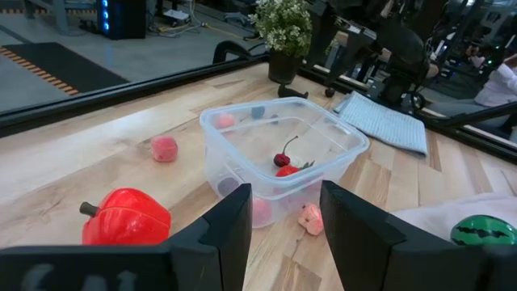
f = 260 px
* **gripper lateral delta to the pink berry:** left by 12.3 cm
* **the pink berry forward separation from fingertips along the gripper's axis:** 18.7 cm
